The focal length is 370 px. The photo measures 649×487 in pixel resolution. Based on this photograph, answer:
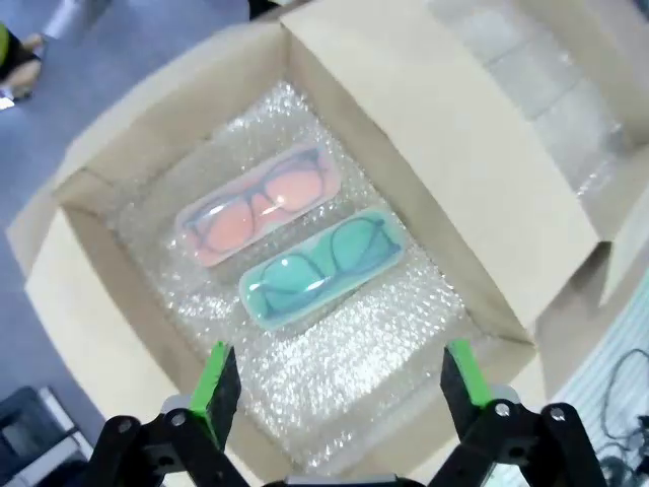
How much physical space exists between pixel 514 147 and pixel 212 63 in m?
0.24

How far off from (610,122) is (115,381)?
0.67 metres

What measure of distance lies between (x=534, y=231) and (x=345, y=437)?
10.05 inches

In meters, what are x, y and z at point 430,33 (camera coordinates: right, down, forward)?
(0.082, -0.166, 0.242)

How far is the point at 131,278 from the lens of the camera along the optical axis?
30.1cm

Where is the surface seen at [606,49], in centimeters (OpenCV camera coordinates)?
(36.7, -25.9, 32.1)

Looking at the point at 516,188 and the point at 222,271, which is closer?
the point at 516,188

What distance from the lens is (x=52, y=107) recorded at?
111.0 cm

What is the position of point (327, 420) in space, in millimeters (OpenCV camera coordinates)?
(3, 167, 332)

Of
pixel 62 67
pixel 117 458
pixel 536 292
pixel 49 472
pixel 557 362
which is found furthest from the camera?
pixel 62 67

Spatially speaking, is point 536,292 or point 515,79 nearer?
point 536,292

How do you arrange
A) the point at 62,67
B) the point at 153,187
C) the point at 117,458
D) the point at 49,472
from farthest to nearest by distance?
the point at 62,67 > the point at 49,472 > the point at 153,187 > the point at 117,458

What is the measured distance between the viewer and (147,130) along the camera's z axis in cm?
27.0

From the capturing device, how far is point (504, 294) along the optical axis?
233mm

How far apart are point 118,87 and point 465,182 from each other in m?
1.40

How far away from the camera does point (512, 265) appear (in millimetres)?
233

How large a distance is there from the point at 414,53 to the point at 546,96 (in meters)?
0.28

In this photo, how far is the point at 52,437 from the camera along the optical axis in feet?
3.31

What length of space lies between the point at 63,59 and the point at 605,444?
2.04 m

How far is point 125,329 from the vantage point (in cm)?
25.0

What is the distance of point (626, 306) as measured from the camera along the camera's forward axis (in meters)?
0.40

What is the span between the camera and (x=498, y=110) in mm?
240

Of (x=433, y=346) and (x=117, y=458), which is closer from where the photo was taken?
(x=117, y=458)
